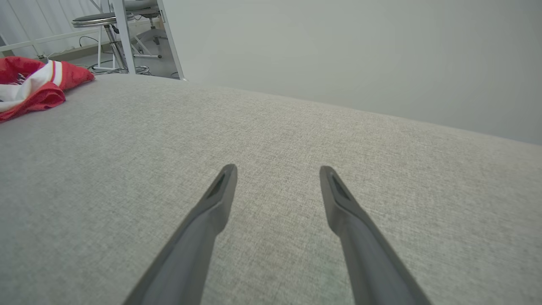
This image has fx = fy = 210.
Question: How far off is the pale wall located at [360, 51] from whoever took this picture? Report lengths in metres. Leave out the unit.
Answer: 0.411

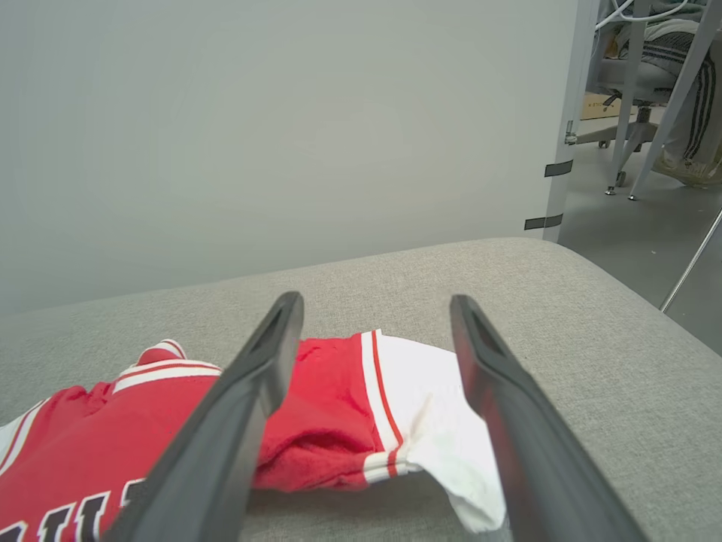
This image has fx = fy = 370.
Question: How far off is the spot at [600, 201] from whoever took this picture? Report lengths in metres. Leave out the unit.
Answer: 1.398

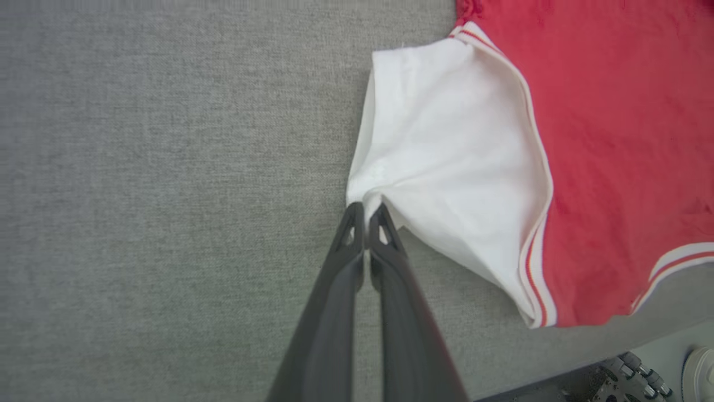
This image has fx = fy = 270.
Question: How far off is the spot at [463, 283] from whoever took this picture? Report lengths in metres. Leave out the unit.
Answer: 0.142

